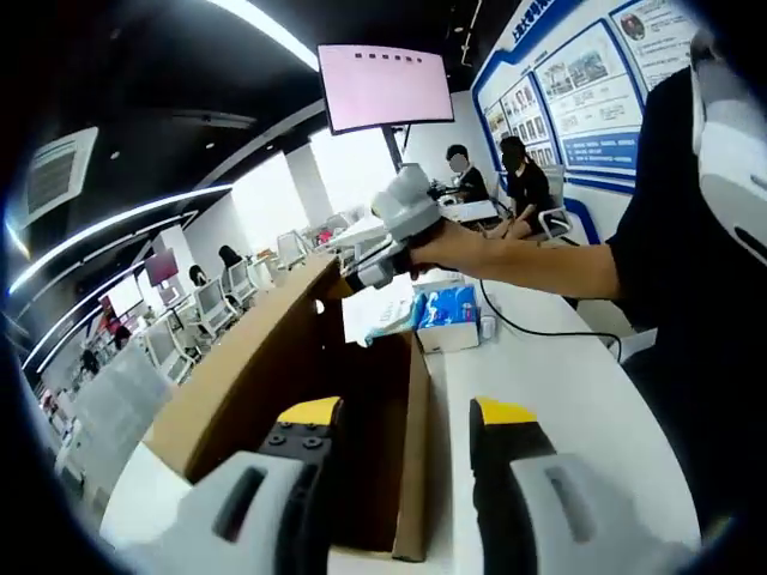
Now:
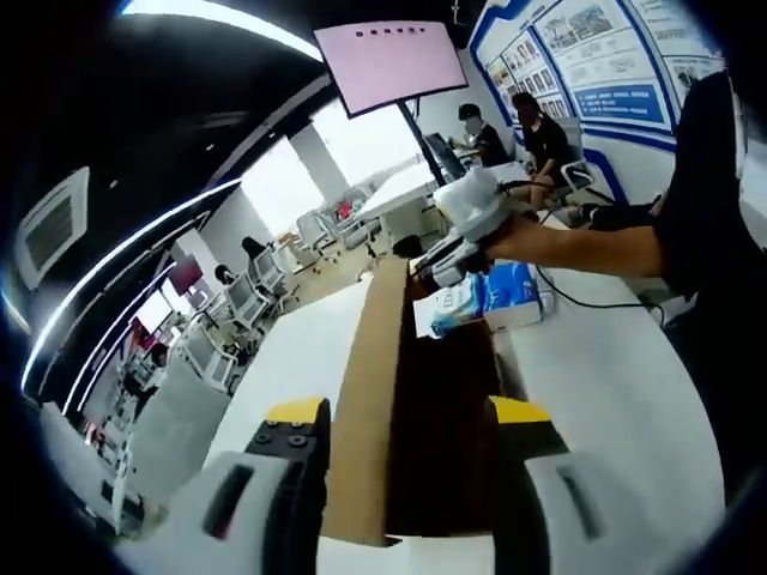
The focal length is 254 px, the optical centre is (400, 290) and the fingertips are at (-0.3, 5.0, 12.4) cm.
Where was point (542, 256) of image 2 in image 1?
[473, 262]
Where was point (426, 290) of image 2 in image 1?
[351, 288]
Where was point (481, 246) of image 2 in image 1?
[406, 245]
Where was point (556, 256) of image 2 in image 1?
[490, 264]
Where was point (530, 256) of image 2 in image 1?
[460, 262]
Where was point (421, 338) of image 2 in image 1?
[349, 343]
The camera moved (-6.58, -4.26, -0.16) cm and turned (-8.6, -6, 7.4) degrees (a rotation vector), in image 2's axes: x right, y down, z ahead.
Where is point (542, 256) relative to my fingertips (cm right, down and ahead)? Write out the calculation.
In image 1: (473, 262)
Lens distortion: too large to triangulate
Depth by eye ≈ 26.7 cm
Right of the camera ≈ 17.0 cm
Down from the camera ≈ -4.0 cm
Offset = (right, down, depth) - fingertips = (17.0, -4.0, 26.7) - (-0.3, 5.0, 12.4) = (17.3, -9.0, 14.3) cm
Between the fingers? no
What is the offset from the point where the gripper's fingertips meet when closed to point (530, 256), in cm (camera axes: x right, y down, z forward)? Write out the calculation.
In image 1: (460, 262)
Lens distortion: too large to triangulate
Depth by eye ≈ 27.3 cm
Right of the camera ≈ 15.5 cm
Down from the camera ≈ -4.0 cm
Offset = (right, down, depth) - fingertips = (15.5, -4.0, 27.3) - (-0.3, 5.0, 12.4) = (15.8, -9.0, 14.9) cm
Between the fingers? no
